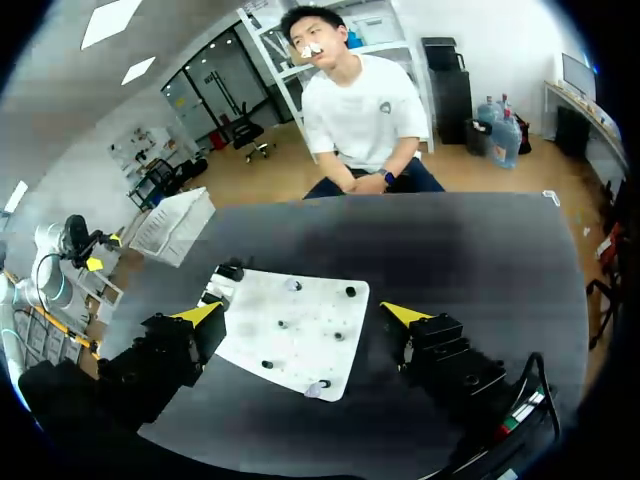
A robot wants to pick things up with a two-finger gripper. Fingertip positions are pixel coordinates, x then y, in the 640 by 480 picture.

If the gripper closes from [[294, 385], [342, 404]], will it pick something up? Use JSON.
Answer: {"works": true}

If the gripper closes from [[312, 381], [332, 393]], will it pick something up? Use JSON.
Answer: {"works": true}

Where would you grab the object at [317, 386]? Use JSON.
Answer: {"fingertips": [[307, 381], [335, 394]]}

